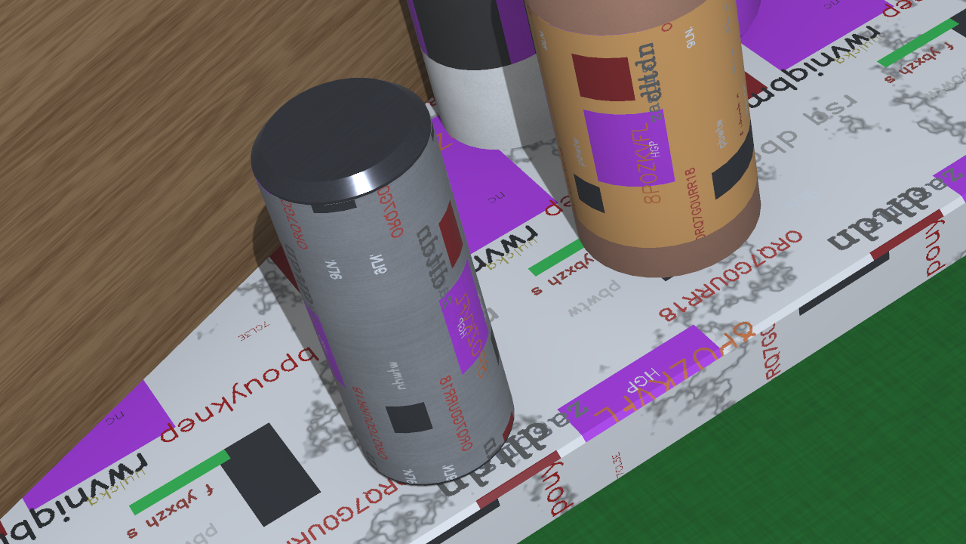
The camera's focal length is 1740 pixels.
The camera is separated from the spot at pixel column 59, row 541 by 58.4 cm.
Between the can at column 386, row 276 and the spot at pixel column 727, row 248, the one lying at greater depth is the spot at pixel column 727, row 248.
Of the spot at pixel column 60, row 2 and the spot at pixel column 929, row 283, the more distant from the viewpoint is the spot at pixel column 929, row 283.
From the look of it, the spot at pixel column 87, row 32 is 55.9 cm from the camera.
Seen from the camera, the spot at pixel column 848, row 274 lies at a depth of 59.9 cm.
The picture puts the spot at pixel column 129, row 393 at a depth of 62.7 cm.
